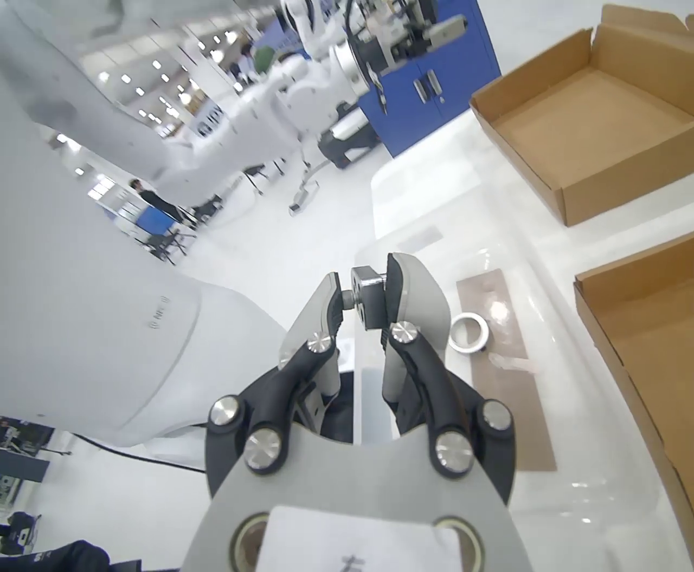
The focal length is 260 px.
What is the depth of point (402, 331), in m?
0.09
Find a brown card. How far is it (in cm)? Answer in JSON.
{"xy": [483, 294], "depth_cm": 33.4}
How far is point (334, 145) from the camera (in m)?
2.16
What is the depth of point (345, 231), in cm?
197.4
